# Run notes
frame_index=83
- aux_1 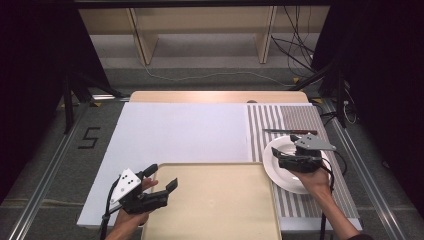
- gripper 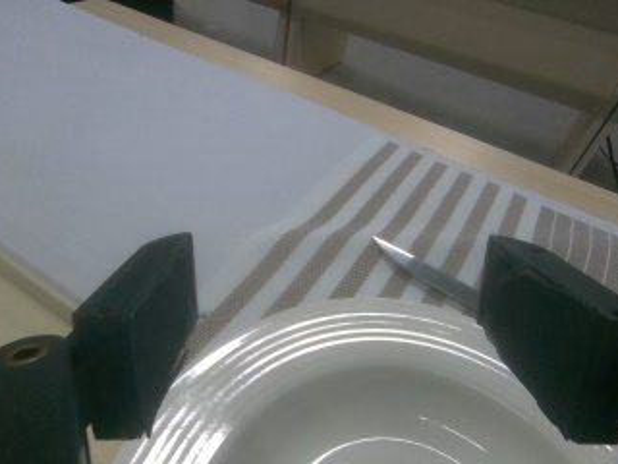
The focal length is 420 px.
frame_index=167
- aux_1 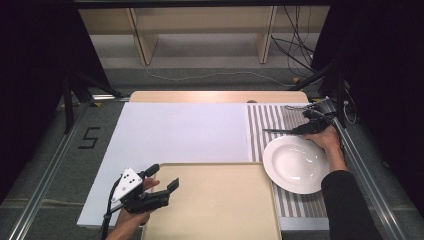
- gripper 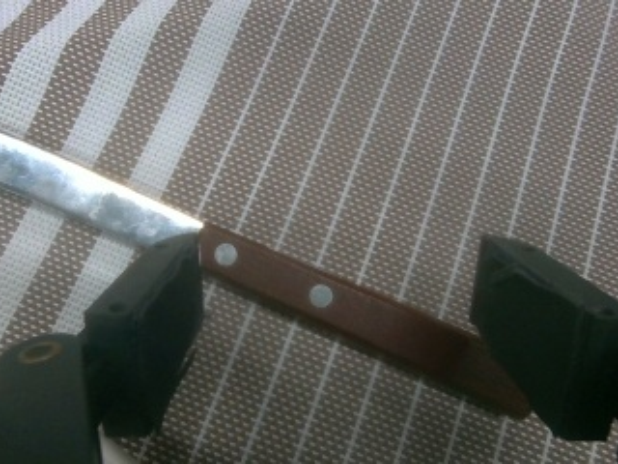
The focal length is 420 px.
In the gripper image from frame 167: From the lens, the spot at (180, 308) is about 0.082 metres away.
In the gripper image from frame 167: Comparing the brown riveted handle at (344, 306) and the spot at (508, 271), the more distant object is the brown riveted handle at (344, 306).
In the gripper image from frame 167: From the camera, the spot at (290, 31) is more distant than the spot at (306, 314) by 0.031 metres.
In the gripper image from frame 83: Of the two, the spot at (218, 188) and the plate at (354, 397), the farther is the spot at (218, 188).
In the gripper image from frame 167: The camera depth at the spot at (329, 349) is 0.121 metres.
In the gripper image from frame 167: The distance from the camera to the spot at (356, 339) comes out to 0.114 metres.
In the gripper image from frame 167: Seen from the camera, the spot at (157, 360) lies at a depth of 0.071 metres.
